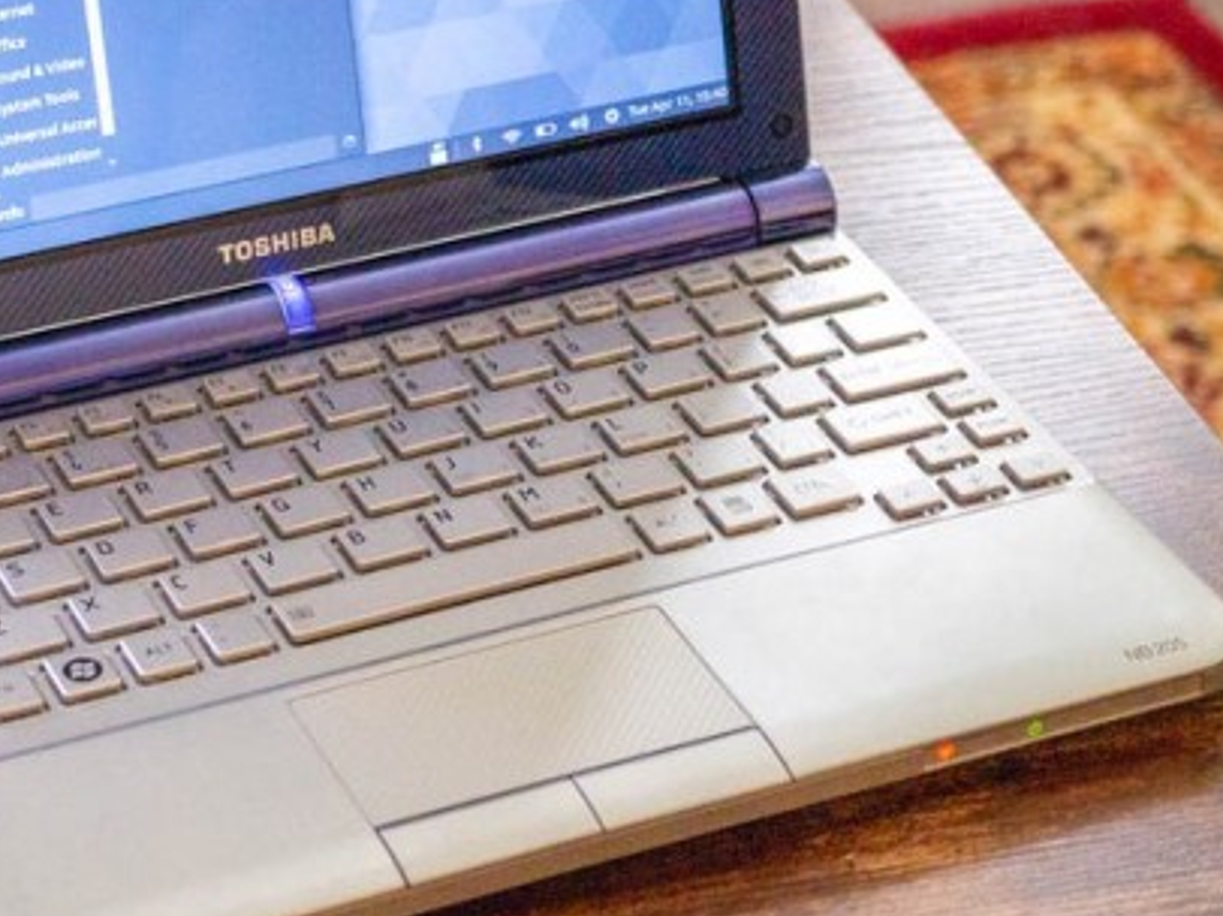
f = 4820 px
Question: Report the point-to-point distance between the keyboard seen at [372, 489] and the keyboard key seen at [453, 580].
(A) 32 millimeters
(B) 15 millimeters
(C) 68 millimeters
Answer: (A)

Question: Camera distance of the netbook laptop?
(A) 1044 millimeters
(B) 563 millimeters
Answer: (A)

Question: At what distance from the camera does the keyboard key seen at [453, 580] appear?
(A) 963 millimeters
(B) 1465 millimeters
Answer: (A)

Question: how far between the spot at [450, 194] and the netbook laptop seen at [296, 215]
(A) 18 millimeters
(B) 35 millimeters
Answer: (B)

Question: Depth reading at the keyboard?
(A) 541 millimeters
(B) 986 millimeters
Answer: (B)

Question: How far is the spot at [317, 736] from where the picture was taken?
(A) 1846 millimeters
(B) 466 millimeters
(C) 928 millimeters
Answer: (C)

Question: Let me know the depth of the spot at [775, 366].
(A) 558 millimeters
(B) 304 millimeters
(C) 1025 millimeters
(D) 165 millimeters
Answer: (C)

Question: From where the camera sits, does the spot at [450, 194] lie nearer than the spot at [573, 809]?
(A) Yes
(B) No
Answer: (B)

